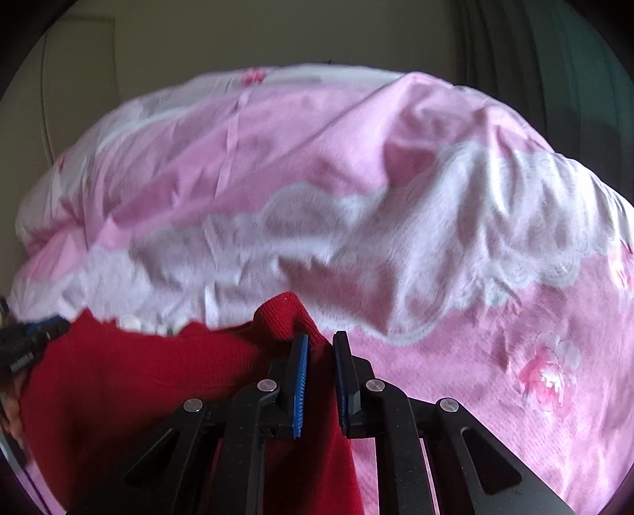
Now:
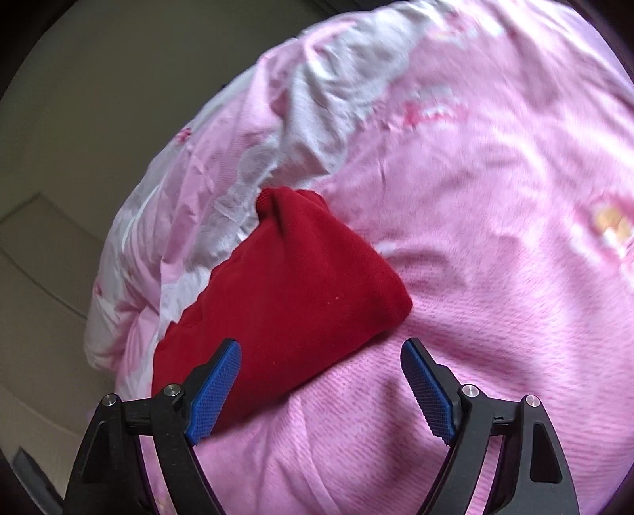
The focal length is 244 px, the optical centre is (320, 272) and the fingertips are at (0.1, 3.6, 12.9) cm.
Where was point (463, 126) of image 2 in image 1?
[556, 428]
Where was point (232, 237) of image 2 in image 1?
[198, 278]
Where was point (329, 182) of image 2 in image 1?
[378, 351]
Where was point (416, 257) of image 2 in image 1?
out of view
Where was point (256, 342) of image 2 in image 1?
out of view
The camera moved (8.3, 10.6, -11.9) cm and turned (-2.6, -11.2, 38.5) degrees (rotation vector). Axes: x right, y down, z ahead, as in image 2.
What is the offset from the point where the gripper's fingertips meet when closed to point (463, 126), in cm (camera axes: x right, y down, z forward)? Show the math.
Same point in image 1: (556, 428)
Lens distortion: too large to triangulate
Estimated depth ≈ 16.2 cm
Right of the camera ≈ 12.8 cm
Down from the camera ≈ -13.0 cm
Offset = (right, down, depth) − fingertips = (12.8, -13.0, 16.2) − (0.1, 3.6, 12.9) = (12.7, -16.6, 3.3) cm
If I closed now, would that point be between the fingertips? no
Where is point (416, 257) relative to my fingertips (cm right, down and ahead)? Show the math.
Same point in image 1: out of view, so can't triangulate
Estimated depth ≈ 15.8 cm
Right of the camera ≈ 6.6 cm
Down from the camera ≈ -1.0 cm
Offset = (right, down, depth) − fingertips = (6.6, -1.0, 15.8) − (0.1, 3.6, 12.9) = (6.5, -4.6, 2.9) cm
If I closed now, would that point be between the fingertips? no
